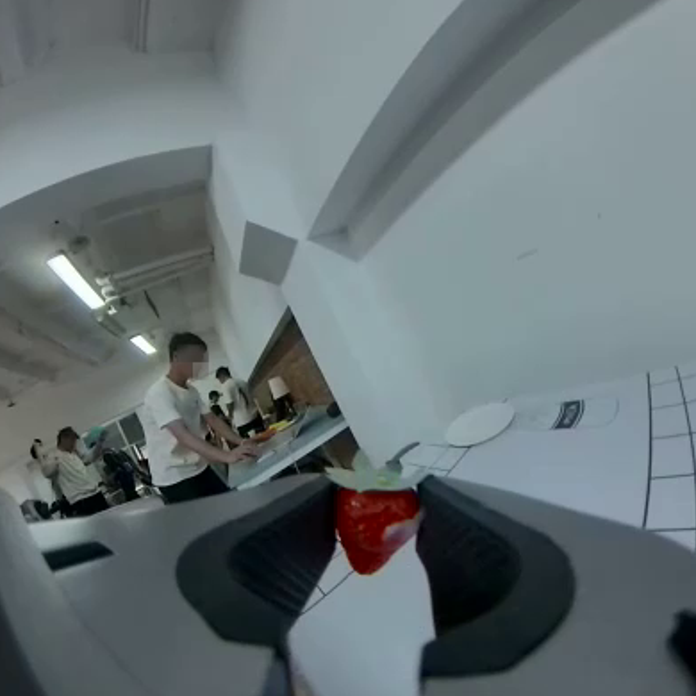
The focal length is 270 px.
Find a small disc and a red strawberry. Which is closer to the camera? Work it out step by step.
Small disc: pixel (482, 425), depth ≈ 51.6 cm
Red strawberry: pixel (377, 529), depth ≈ 8.9 cm
Compare the depths: 8.9 < 51.6
Closer to the camera: red strawberry
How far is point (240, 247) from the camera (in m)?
1.023
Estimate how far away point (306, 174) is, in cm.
79.5
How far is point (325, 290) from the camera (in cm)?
94.3
